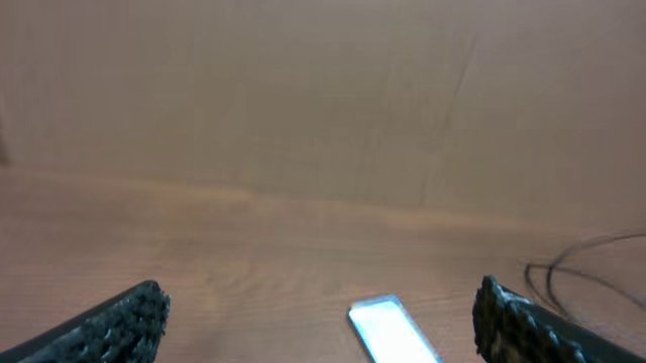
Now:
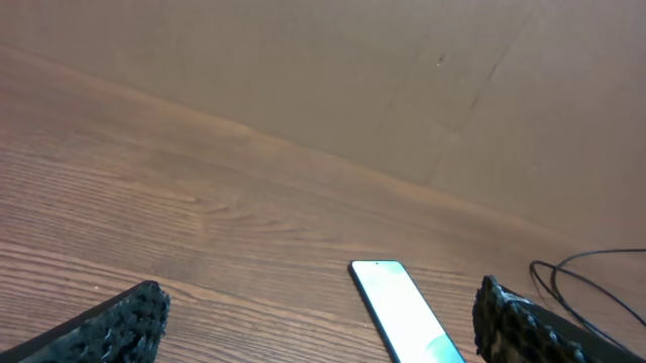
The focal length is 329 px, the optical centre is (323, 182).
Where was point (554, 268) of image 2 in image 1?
[550, 268]
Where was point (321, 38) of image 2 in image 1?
[293, 104]
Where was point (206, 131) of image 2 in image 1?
[208, 206]
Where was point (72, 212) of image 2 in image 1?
hidden
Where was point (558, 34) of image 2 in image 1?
[507, 55]
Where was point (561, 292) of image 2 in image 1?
[557, 296]
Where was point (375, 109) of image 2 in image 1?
[356, 152]
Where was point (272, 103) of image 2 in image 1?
[262, 166]
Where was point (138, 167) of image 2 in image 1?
[155, 260]
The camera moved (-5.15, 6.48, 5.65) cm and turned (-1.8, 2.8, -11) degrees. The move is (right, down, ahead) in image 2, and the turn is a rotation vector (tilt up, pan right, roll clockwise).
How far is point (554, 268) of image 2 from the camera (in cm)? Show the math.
In image 1: (550, 268)
Lens distortion: small
Corrected for the turn = (550, 268) rotated by (1.8, -2.8, 11) degrees = (507, 293)
Disparity in x = 507 − 554 = -47 px
Pixels from centre = 507 − 323 = 184 px
Depth = (focal length × move right − pixels from centre × move ahead) / disparity = (329 × (-5.15) − 184 × 5.65) / (-47) = (-1694.35 − 1039.6) / (-47) = -2733.95 / (-47) = 58.2 cm
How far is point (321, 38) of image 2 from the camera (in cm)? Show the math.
In image 1: (293, 104)
Lens distortion: small
Corrected for the turn = (293, 104) rotated by (1.8, -2.8, 11) degrees = (293, 87)
Disparity in y = 87 − 38 = 49 px
Pixels from centre = 87 − 182 = -95 px
Depth = (focal length × move down − pixels from centre × move ahead) / disparity = (329 × 6.48 − (-95) × 5.65) / 49 = (2131.92 − (-536.75)) / 49 = 2668.67 / 49 = 54.5 cm
